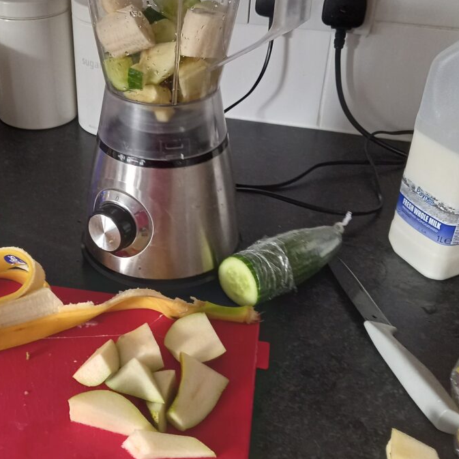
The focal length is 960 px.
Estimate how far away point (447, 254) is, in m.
0.807
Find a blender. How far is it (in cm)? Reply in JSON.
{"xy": [176, 28], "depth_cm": 77.1}
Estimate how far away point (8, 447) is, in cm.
67.3
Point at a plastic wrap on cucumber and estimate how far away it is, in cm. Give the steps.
Position in the image: (279, 263)
Endpoints: (223, 289), (350, 220)
Apparent span = √((350 − 223)² + (289 − 220)²) = 145 px
Real span ≈ 11.9 cm
Depth = focal length × real span ÷ apparent span = 960 × 11.9 ÷ 145 = 78.8 cm
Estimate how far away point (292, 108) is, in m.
1.061
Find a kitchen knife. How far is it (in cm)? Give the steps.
Position in the image: (400, 354)
Endpoints: (331, 261), (454, 432)
Apparent span = √((454 − 331)² + (432 − 261)²) = 211 px
Real span ≈ 15.9 cm
Depth = focal length × real span ÷ apparent span = 960 × 15.9 ÷ 211 = 72.3 cm
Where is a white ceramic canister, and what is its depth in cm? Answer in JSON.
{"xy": [30, 52], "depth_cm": 100.5}
